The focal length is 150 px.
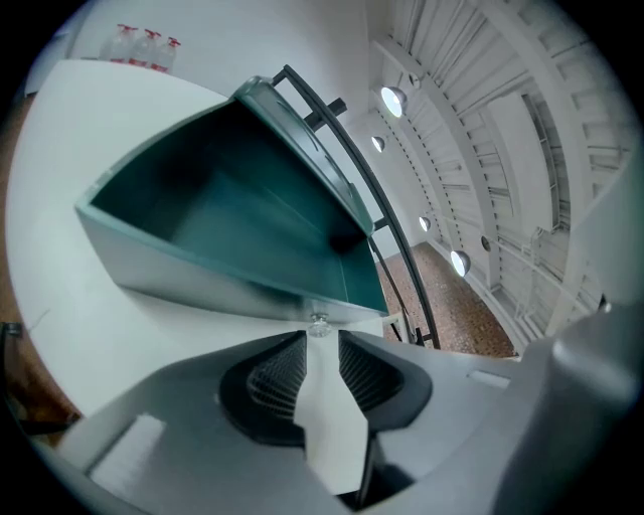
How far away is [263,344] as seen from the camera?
0.258 ft

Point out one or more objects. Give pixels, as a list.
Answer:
- small clear knob [320, 325]

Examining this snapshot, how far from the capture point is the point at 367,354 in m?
0.07

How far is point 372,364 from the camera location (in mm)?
70
